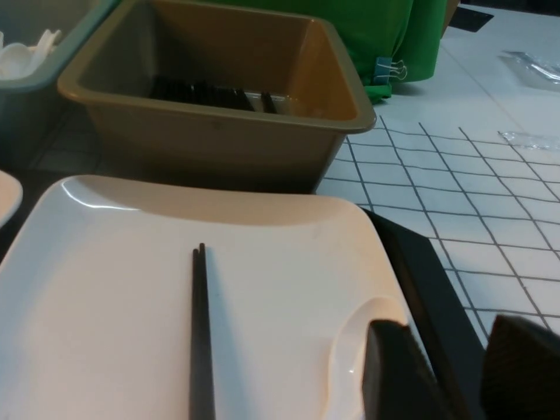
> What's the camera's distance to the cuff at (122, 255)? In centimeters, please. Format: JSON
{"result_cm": null}
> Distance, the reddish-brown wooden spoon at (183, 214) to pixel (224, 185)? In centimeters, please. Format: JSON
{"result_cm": null}
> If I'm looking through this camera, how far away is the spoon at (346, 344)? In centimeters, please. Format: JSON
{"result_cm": 31.2}
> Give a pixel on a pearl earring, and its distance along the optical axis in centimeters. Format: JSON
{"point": null, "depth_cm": null}
